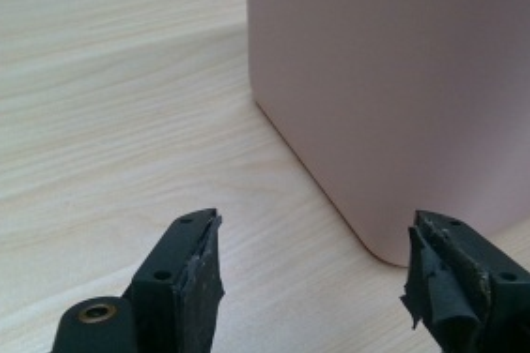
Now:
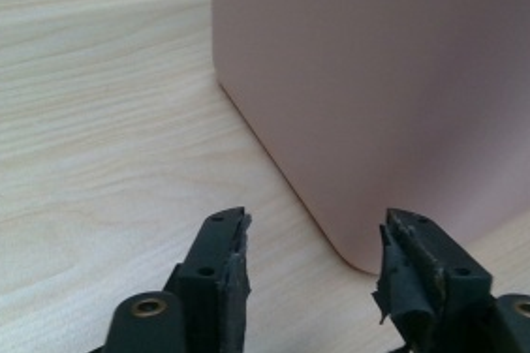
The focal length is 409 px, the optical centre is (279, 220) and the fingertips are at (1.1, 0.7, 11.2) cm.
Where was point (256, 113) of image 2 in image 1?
[290, 126]
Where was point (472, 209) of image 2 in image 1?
[486, 204]
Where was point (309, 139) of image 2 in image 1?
[337, 145]
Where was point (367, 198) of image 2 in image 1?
[390, 198]
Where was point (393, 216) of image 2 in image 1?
[424, 219]
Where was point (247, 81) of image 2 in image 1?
[280, 98]
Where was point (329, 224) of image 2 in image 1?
[357, 222]
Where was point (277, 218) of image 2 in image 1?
[310, 218]
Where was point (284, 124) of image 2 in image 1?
[315, 133]
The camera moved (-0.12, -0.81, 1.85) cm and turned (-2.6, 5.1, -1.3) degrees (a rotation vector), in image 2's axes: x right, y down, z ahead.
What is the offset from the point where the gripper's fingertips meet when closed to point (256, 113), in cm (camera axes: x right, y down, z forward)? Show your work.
In image 1: (290, 126)
Lens distortion: small
Corrected for the turn = (290, 126) rotated by (2.6, -5.1, 1.3) degrees = (256, 106)
Shift in y = 106 - 113 = -7 px, too small to triangulate
Depth: about 18.1 cm
Right of the camera = (x - centre x) * depth / focal length = (256 - 279) * 18.1 / 409 = -1.0 cm
Down from the camera = (y - centre y) * depth / focal length = (113 - 220) * 18.1 / 409 = -4.7 cm
Offset = (right, down, depth) - fingertips = (-1.0, -4.7, 18.1) - (1.1, 0.7, 11.2) = (-2.1, -5.4, 6.9) cm
Between the fingers? no
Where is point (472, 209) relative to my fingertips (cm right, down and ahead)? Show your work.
In image 1: (486, 204)
Lens distortion: small
Corrected for the turn = (486, 204) rotated by (2.6, -5.1, 1.3) degrees = (443, 190)
Shift in x = 443 - 472 = -29 px
Pixels from centre = 443 - 279 = 164 px
Depth = (focal length * move right - pixels from centre * move ahead) / shift = (409 * (-0.12) - 164 * 1.85) / (-29) = (-49.08 - 303.4) / (-29) = -352.48 / (-29) = 12.2 cm
Right of the camera = (x - centre x) * depth / focal length = (472 - 279) * 12.2 / 409 = 5.8 cm
Down from the camera = (y - centre y) * depth / focal length = (209 - 220) * 12.2 / 409 = -0.3 cm
Offset = (right, down, depth) - fingertips = (5.8, -0.3, 12.2) - (1.1, 0.7, 11.2) = (4.7, -1.0, 1.0) cm
Between the fingers? maybe
